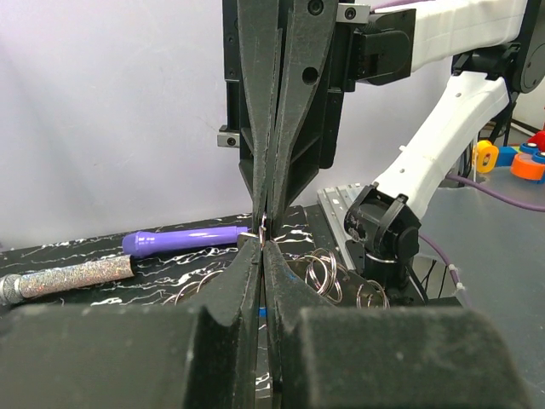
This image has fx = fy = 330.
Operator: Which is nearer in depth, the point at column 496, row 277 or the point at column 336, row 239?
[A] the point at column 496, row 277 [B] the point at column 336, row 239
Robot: A
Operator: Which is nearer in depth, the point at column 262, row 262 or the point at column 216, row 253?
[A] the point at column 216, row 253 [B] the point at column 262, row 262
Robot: B
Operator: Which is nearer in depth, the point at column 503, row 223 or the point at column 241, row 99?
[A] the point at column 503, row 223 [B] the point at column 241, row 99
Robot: B
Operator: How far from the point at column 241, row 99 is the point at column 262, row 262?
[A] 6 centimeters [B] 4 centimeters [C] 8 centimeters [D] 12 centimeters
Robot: D
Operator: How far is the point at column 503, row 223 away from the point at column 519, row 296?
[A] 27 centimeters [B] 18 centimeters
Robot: B
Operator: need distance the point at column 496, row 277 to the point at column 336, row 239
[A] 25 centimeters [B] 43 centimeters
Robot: A
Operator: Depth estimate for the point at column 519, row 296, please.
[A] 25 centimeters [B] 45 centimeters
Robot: B
